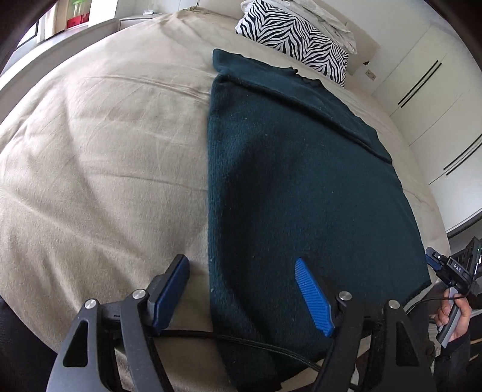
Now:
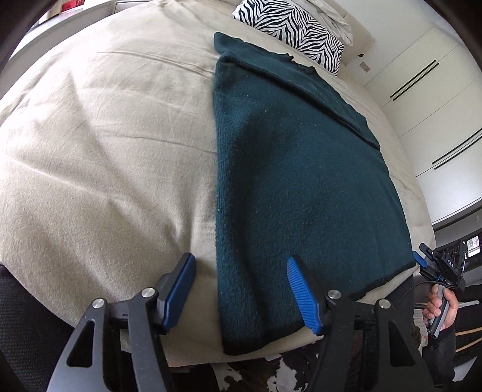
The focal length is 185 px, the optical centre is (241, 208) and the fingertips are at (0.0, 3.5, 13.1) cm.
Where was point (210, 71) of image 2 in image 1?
[206, 93]
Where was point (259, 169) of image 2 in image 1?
[257, 206]
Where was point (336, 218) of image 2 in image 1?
[345, 252]
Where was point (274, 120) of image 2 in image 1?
[277, 144]
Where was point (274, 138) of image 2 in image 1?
[276, 166]
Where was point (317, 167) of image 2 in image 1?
[325, 196]
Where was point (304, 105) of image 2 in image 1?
[309, 123]
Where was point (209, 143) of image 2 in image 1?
[199, 180]
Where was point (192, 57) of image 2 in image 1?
[187, 78]
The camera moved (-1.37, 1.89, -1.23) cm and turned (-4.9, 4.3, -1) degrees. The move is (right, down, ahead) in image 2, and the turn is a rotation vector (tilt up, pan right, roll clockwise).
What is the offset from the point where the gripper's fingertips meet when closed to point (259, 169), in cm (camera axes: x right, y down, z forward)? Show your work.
In image 1: (257, 206)
Lens distortion: small
Without the rotation = (257, 206) rotated by (4.9, -4.3, 1) degrees = (243, 190)
Disparity in y = 190 - 169 = 21 px
Pixels from centre = 190 - 208 = -18 px
Depth = (focal length * move down - pixels from centre * move ahead) / disparity = (185 * 1.89 - (-18) * (-1.23)) / 21 = (349.65 - 22.14) / 21 = 327.51 / 21 = 15.6 cm
Right of the camera = (x - centre x) * depth / focal length = (259 - 241) * 15.6 / 185 = 1.5 cm
Down from the camera = (y - centre y) * depth / focal length = (169 - 208) * 15.6 / 185 = -3.3 cm
Offset = (right, down, depth) - fingertips = (1.5, -3.3, 15.6) - (0.0, 3.5, 13.1) = (1.5, -6.8, 2.5) cm
Between the fingers? no
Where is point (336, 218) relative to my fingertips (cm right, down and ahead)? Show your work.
In image 1: (345, 252)
Lens distortion: too large to triangulate
Depth ~ 17.4 cm
Right of the camera ~ 9.9 cm
Down from the camera ~ 1.1 cm
Offset = (right, down, depth) - fingertips = (9.9, 1.1, 17.4) - (0.0, 3.5, 13.1) = (9.9, -2.4, 4.3) cm
Between the fingers? no
